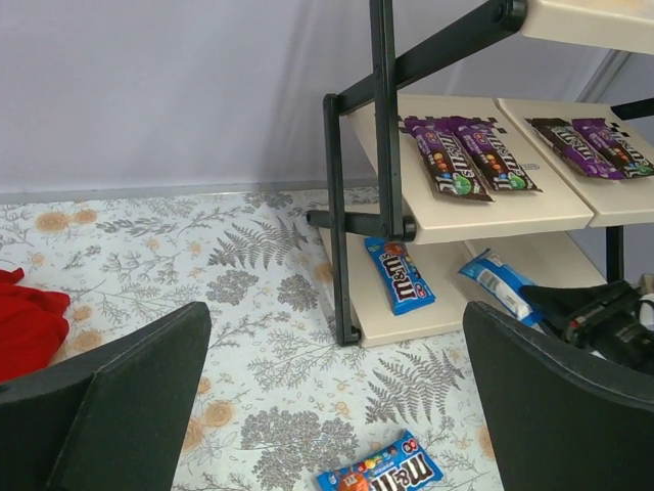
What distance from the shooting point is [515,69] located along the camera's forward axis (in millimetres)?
741

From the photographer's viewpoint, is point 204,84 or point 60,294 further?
point 204,84

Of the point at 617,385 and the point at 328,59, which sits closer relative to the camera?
the point at 617,385

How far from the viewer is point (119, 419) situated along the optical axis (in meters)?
0.089

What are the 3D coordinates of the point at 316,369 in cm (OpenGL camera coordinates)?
(-1.3, -15.4, -54.6)

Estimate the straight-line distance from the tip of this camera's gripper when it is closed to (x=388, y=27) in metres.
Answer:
0.335

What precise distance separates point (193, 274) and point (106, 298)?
10.8cm

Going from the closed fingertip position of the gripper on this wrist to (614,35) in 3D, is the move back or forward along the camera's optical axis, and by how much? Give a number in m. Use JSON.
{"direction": "forward", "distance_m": 0.144}

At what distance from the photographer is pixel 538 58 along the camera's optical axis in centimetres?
74.0

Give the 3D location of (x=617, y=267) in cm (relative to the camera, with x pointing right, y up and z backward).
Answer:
(49.5, -3.7, -72.2)

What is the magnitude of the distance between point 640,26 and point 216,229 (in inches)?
21.62

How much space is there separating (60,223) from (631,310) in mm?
737

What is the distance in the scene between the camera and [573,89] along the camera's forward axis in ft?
2.678

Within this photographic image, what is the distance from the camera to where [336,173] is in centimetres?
55.5

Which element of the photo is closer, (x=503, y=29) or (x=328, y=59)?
(x=503, y=29)

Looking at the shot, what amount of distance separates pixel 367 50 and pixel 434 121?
0.597 feet

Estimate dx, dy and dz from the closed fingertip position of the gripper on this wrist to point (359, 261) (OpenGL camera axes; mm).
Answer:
(43, -3, -493)

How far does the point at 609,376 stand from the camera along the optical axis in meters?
0.078

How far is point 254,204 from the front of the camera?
71.8 centimetres

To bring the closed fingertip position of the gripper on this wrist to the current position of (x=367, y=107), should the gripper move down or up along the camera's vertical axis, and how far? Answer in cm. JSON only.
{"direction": "up", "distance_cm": 18.4}

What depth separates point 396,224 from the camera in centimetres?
41.1

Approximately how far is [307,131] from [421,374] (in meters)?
0.410

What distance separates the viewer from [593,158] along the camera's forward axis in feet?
1.742

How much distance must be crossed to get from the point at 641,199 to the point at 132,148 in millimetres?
685

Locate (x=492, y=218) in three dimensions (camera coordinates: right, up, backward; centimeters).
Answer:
(16.8, 2.7, -43.9)

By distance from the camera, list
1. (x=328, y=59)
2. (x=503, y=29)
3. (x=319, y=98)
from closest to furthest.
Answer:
(x=503, y=29) → (x=328, y=59) → (x=319, y=98)

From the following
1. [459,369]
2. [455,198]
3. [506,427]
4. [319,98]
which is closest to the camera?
[506,427]
